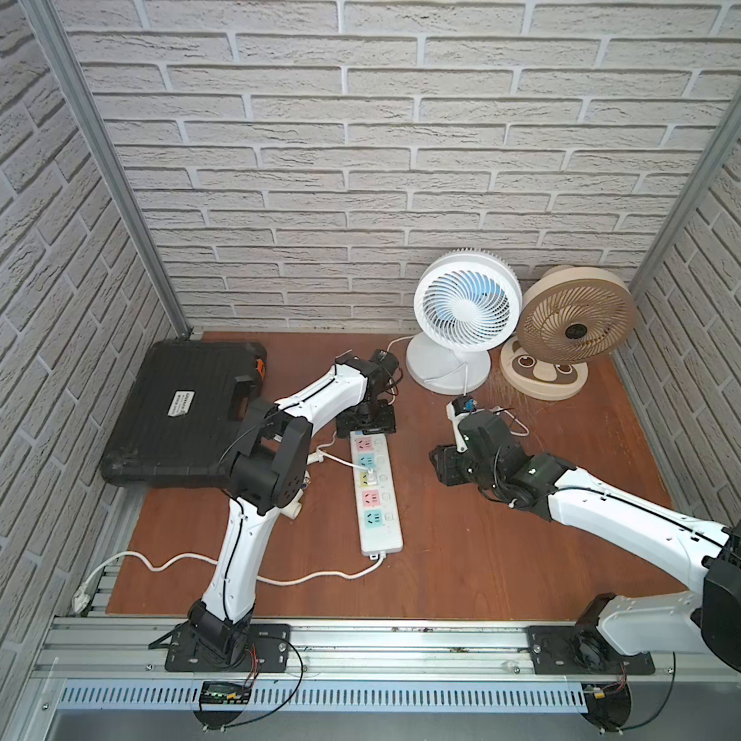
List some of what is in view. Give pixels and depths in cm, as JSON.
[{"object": "black plastic tool case", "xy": [187, 405], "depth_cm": 98.2}]
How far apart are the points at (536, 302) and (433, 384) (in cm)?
30.7
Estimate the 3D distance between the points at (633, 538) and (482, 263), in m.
0.55
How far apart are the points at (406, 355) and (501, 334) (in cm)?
28.3
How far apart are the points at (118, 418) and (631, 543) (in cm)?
97.1
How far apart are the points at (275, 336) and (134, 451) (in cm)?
46.7
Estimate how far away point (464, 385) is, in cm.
107.5
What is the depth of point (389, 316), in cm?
123.0
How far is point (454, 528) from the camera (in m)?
0.89
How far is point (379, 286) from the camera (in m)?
1.16
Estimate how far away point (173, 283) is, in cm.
114.5
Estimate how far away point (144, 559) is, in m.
0.84
